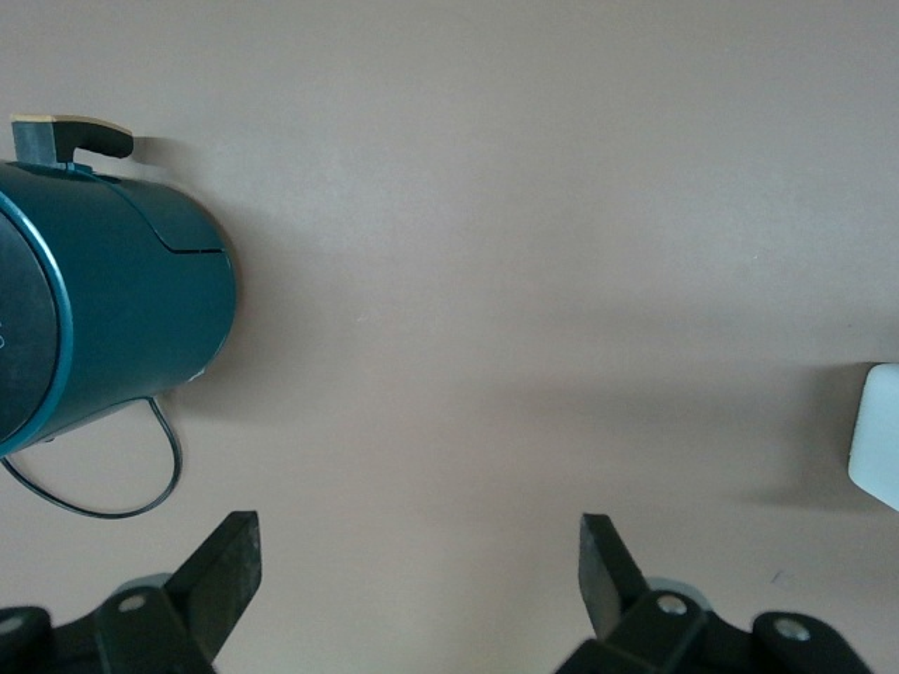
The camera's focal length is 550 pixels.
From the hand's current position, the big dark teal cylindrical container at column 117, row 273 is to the left.
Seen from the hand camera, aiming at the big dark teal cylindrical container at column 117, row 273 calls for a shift up.
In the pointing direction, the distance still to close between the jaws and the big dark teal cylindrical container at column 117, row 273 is 25.0 centimeters.
